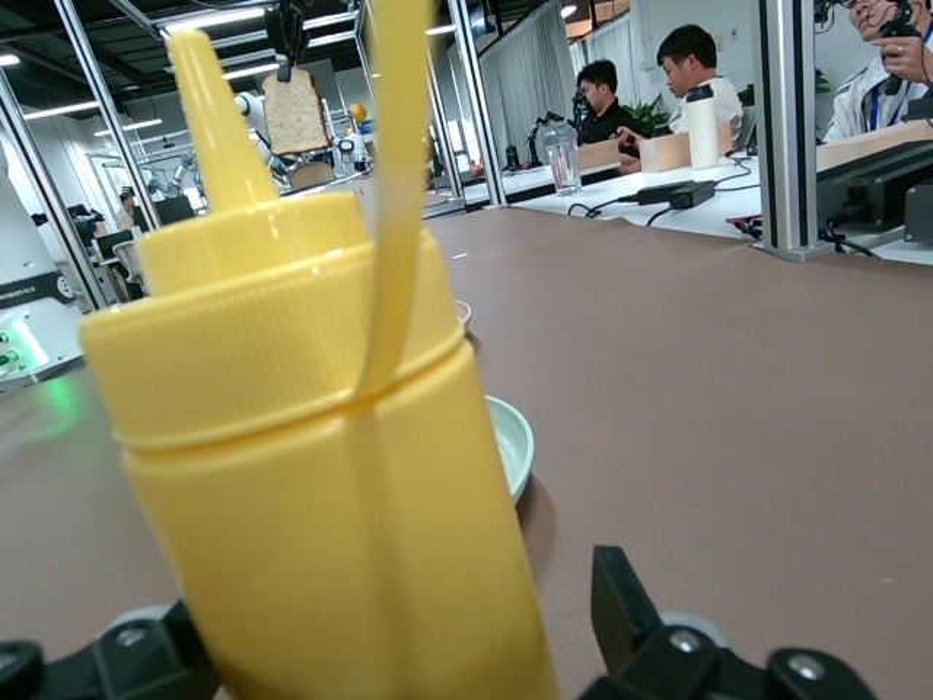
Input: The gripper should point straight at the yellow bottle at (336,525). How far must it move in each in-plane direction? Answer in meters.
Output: left by 0.01 meters, then up by 0.04 meters
